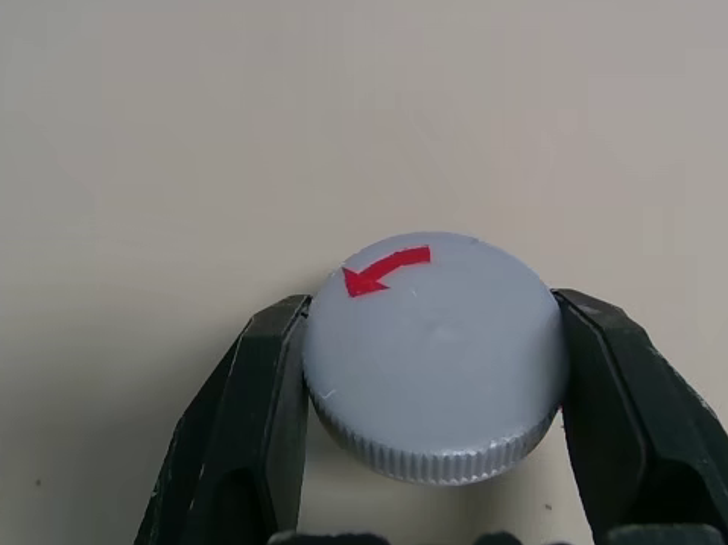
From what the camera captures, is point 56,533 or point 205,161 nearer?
point 56,533

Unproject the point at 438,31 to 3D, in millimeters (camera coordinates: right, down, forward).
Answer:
(27, -87, 214)

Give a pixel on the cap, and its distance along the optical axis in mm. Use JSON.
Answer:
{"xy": [435, 355], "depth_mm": 106}

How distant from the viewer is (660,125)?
0.183 m

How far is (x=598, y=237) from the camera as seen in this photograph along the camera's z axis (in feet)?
0.529

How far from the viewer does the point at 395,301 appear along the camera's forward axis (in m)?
0.114

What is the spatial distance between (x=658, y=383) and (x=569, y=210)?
88mm

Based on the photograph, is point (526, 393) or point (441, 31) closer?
point (526, 393)

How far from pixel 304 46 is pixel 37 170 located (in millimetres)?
98

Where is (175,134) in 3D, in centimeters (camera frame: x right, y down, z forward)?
(-6.0, -4.4, 19.4)

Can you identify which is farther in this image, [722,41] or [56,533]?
[722,41]

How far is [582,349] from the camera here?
10.2cm

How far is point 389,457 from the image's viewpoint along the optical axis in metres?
0.100

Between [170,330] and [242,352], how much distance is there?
2.46 inches

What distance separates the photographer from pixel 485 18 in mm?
216

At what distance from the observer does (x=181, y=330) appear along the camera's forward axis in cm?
15.4

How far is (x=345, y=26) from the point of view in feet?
0.717

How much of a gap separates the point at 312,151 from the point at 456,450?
115 millimetres
